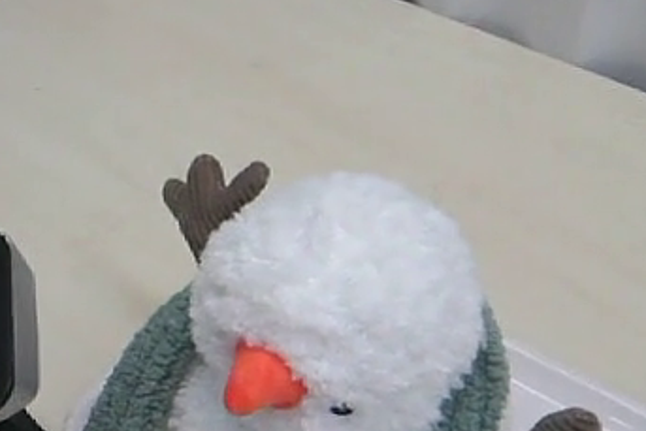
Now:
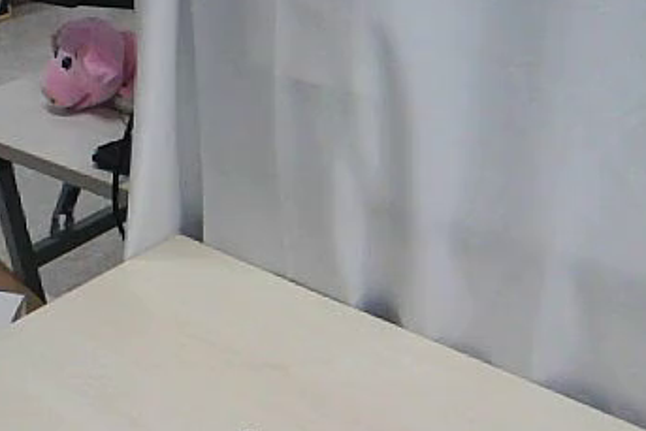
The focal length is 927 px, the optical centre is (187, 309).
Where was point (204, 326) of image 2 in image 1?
[173, 19]
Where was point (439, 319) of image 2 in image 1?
out of view
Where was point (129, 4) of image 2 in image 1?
out of view
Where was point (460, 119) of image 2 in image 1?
out of view
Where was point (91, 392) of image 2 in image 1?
[38, 109]
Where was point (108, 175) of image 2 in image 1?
out of view
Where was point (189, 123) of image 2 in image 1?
out of view
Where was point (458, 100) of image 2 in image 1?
out of view
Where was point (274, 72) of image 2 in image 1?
out of view
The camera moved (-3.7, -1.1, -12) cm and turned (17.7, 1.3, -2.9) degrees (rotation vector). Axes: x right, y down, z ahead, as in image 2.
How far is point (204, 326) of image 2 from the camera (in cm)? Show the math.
In image 1: (173, 19)
Lens distortion: small
Corrected for the turn = (173, 19) rotated by (-17.7, -1.3, 2.9) degrees = (160, 313)
Disparity in x = 160 - 204 = -44 px
Pixels from centre = 160 - 187 = -27 px
Depth = (focal length * move right - pixels from centre * move ahead) / disparity = (927 * (-3.7) - (-27) * (-12)) / (-44) = (-3429.9 - 324) / (-44) = -3753.9 / (-44) = 85.3 cm
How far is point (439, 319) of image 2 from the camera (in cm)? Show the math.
In image 1: out of view, so can't triangulate
Depth ≈ 80.4 cm
